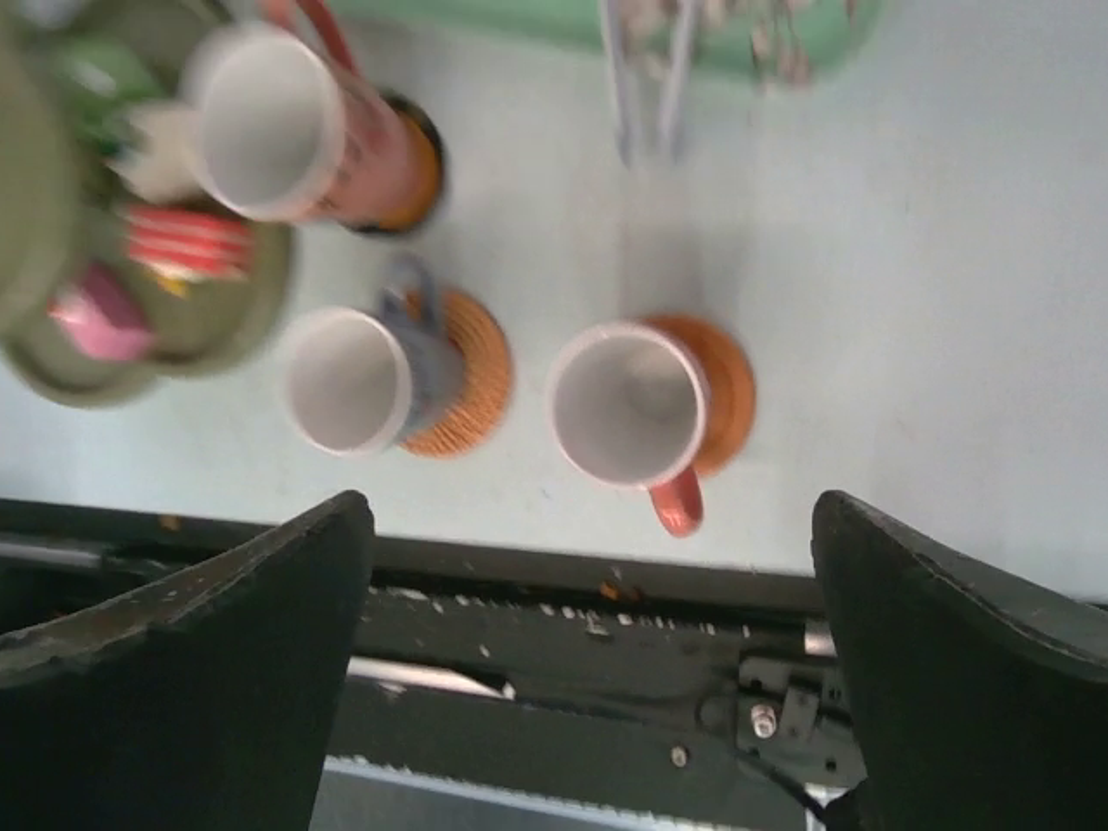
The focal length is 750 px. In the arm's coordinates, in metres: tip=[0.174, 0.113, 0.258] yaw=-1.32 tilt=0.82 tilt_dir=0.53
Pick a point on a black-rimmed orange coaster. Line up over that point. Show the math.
Black-rimmed orange coaster: at (411, 217)
Spot straight below the gripper: (713, 415)
Offset right in the picture ≈ -0.181 m
Offset up in the picture ≈ 0.102 m
Picture right, in the arm's axes = (cos(yaw), sin(yaw)) = (cos(-1.32), sin(-1.32)) = (0.248, -0.969)
Picture up, in the arm's axes = (-sin(yaw), cos(yaw)) = (0.969, 0.248)
Move = offset right * picture right + offset up * picture up = -0.181 * (0.248, -0.969) + 0.102 * (0.969, 0.248) = (0.054, 0.201) m
Goal = tip + move = (0.174, 0.113) + (0.054, 0.201) = (0.228, 0.314) m
Length of the move = sqrt(0.054^2 + 0.201^2) = 0.208 m
Lined up before moving (within 0.02 m)? 0.208 >= 0.02, so no
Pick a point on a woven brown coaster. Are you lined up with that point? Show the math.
Woven brown coaster: at (471, 419)
Spot straight below the gripper: (713, 415)
Offset right in the picture ≈ -0.148 m
Offset up in the picture ≈ -0.013 m
Picture right, in the arm's axes = (cos(yaw), sin(yaw)) = (cos(-1.32), sin(-1.32)) = (0.248, -0.969)
Picture up, in the arm's axes = (-sin(yaw), cos(yaw)) = (0.969, 0.248)
Move = offset right * picture right + offset up * picture up = -0.148 * (0.248, -0.969) + (-0.013) * (0.969, 0.248) = (-0.049, 0.140) m
Goal = tip + move = (0.174, 0.113) + (-0.049, 0.140) = (0.125, 0.253) m
Length of the move = sqrt((-0.049)^2 + 0.140^2) = 0.148 m
Lined up (within 0.02 m)? 0.148 >= 0.02, so no
